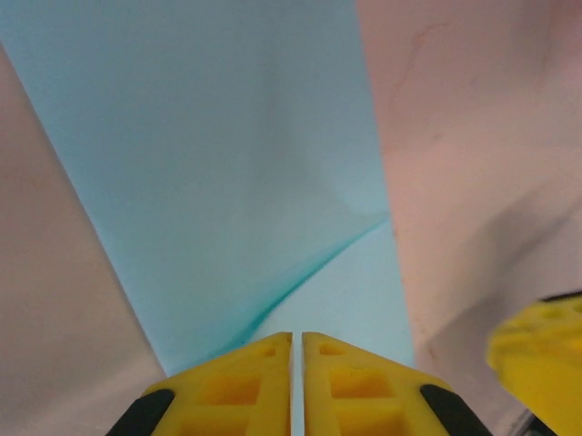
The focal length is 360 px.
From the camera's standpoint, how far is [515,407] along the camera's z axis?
252mm

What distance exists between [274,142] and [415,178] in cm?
6.9

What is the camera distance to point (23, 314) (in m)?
0.08

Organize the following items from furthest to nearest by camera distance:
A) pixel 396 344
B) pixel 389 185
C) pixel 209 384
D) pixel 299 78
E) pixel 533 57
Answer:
pixel 533 57 → pixel 396 344 → pixel 389 185 → pixel 299 78 → pixel 209 384

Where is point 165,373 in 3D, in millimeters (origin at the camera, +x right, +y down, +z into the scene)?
(-37, 46, 103)

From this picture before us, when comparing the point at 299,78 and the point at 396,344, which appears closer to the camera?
the point at 299,78

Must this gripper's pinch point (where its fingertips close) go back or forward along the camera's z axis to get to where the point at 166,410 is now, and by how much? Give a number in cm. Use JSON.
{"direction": "back", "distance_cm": 3.6}

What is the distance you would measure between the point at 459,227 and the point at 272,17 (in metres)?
0.13

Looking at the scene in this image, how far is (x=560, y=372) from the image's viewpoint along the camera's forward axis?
0.11 metres

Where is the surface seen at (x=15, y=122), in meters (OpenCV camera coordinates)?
(-0.058, -0.020, 0.075)

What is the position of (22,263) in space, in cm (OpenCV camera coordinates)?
(-6.1, 1.0, 8.0)

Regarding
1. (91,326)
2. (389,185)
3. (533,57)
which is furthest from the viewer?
(533,57)

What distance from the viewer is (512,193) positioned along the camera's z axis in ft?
0.65

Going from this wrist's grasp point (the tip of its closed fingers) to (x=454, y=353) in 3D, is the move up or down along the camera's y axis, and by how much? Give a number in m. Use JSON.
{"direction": "down", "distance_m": 0.039}

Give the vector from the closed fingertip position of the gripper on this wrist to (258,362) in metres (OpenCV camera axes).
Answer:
(-0.008, -0.005, -0.020)

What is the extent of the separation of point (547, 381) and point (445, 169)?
8.8cm

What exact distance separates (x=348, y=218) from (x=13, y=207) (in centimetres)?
9.8

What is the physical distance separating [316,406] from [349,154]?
0.290 feet

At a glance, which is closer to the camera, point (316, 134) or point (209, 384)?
point (209, 384)

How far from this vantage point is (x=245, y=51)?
0.10m

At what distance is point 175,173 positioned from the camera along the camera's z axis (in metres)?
0.10

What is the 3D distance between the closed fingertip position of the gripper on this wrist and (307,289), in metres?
0.04

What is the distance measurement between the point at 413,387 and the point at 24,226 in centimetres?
8.7

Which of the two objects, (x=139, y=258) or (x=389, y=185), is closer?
(x=139, y=258)

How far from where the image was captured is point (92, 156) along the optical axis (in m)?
0.08

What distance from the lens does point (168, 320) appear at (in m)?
0.10

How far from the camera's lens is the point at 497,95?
0.563 feet
